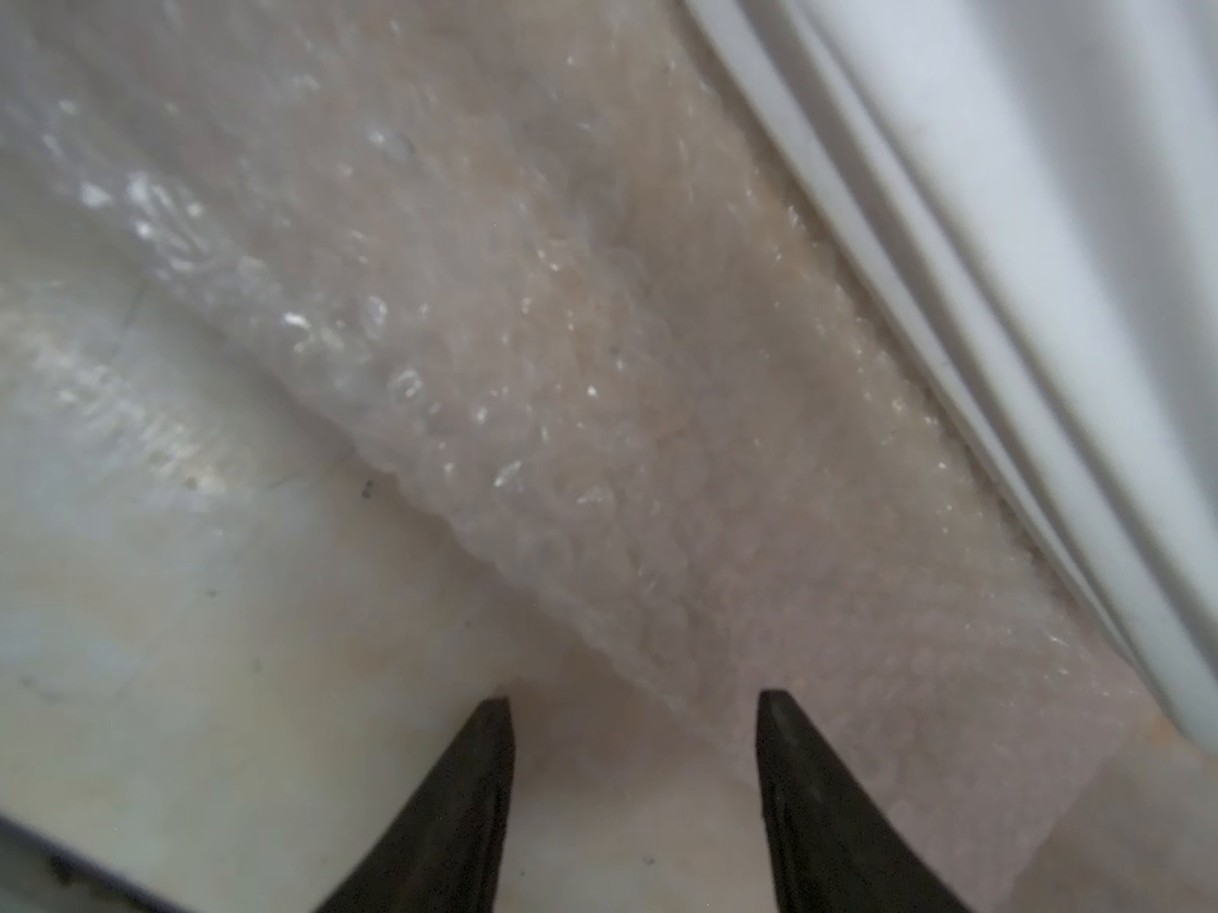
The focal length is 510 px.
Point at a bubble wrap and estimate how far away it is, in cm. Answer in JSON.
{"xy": [474, 207], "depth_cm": 8.5}
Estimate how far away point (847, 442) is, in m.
0.12
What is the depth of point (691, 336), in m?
0.10
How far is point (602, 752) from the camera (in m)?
0.10
